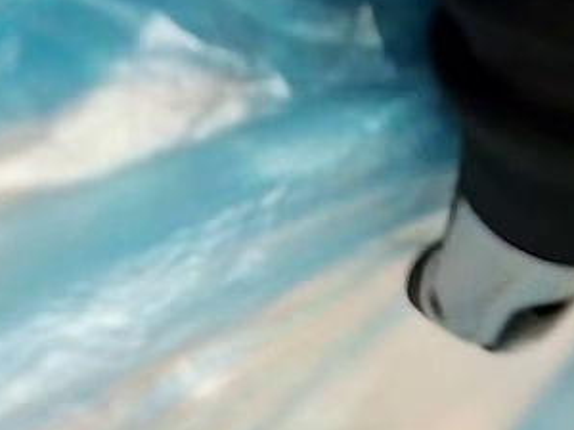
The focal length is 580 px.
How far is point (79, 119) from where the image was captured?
14.3 cm

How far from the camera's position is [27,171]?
0.145 meters

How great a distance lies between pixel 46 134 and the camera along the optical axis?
0.144 meters

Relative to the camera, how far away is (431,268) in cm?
11.6

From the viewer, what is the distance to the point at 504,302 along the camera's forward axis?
10.6 cm
